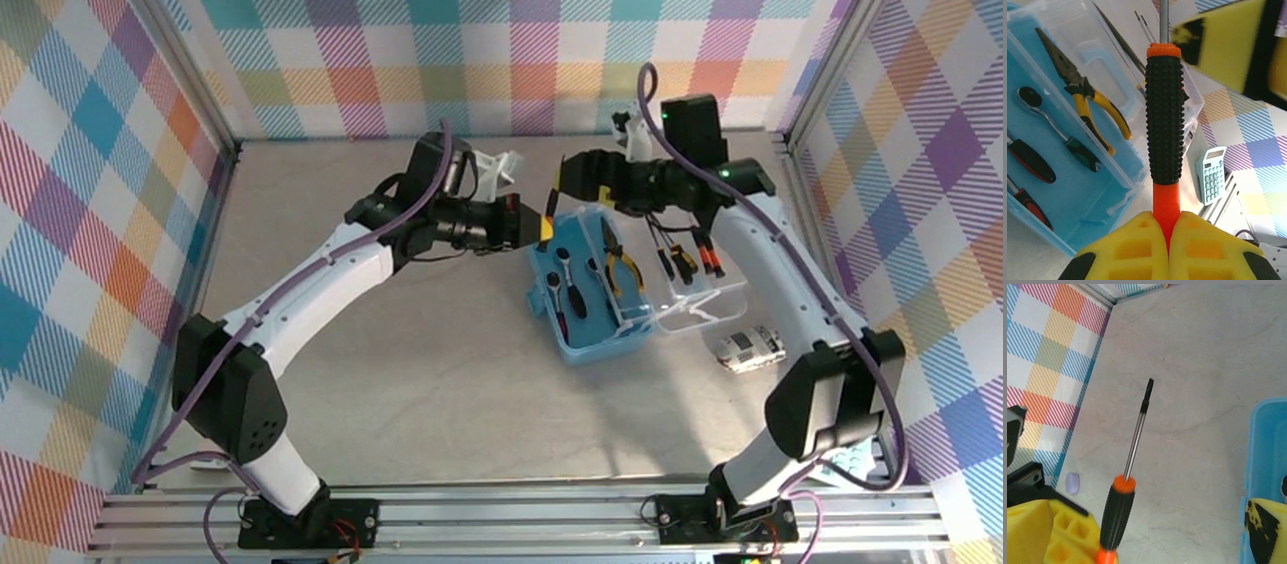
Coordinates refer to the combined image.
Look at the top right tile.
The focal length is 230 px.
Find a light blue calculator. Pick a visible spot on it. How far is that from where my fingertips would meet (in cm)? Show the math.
Where the fingertips would meet: at (1168, 227), depth ≈ 9.3 cm
Light blue calculator: at (1213, 173), depth ≈ 61.0 cm
Forward = object depth - fingertip depth = 61.0 - 9.3 = 51.7 cm
Right of the fingertips ≈ 12.5 cm
Down from the fingertips ≈ 5.2 cm
Distance = √(forward² + right² + down²) = √(51.7² + 12.5² + 5.2²) = 53.4 cm
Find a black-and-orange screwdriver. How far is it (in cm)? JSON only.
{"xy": [1164, 116], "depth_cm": 7.6}
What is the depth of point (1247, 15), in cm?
13.2
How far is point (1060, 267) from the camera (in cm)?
29.4
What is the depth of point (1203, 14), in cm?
13.2
